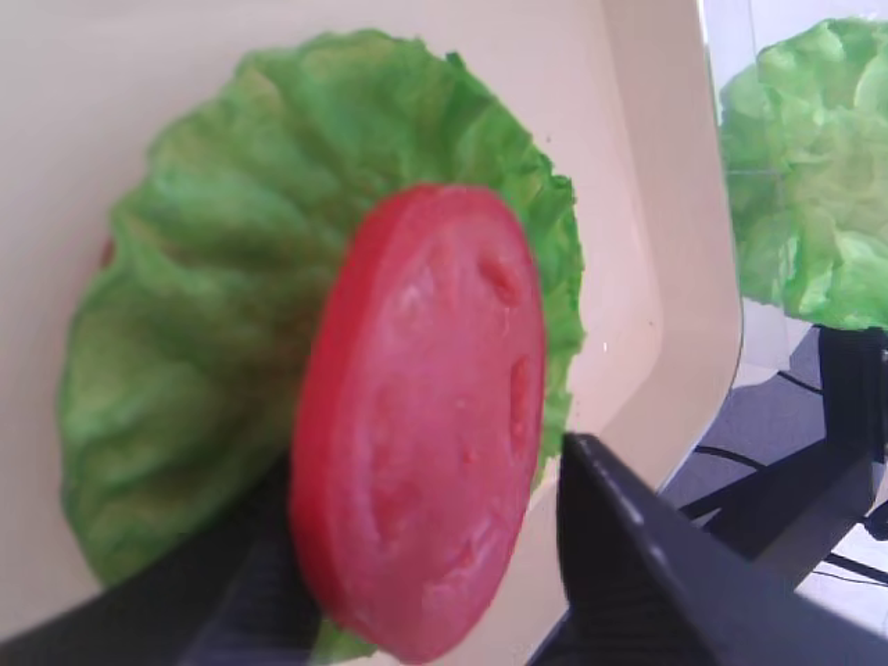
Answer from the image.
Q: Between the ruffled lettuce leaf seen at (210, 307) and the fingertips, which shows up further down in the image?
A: The fingertips are further down in the image.
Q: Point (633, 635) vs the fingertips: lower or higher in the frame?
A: Point (633, 635) is lower in the frame.
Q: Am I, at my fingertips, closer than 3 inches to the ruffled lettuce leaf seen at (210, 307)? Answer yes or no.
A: Yes.
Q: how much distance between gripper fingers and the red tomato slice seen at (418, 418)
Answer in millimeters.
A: The gap is 32 millimeters.
